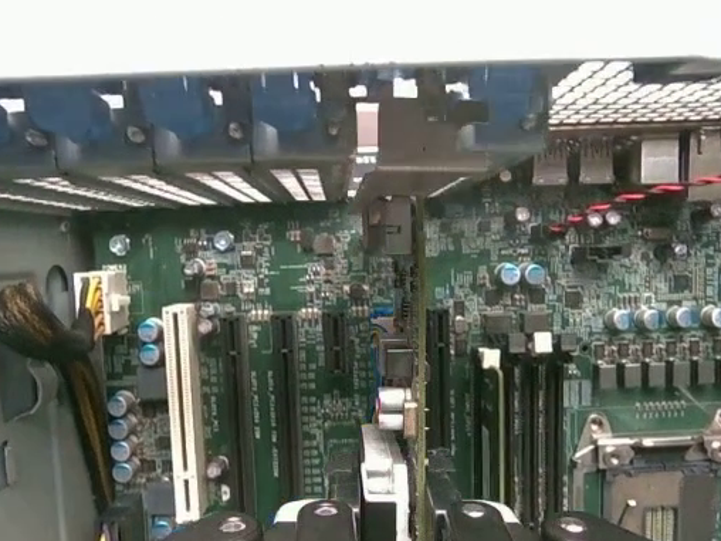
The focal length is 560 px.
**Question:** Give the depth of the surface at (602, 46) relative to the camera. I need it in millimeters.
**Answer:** 77 millimeters

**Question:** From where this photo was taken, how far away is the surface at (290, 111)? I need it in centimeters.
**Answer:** 10.7 centimeters

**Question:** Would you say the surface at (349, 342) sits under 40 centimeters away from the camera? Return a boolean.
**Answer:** true

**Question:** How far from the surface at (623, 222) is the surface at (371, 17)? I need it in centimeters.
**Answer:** 18.7 centimeters

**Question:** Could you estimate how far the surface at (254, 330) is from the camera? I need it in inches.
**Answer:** 8.9 inches

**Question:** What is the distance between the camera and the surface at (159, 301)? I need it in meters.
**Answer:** 0.224 meters

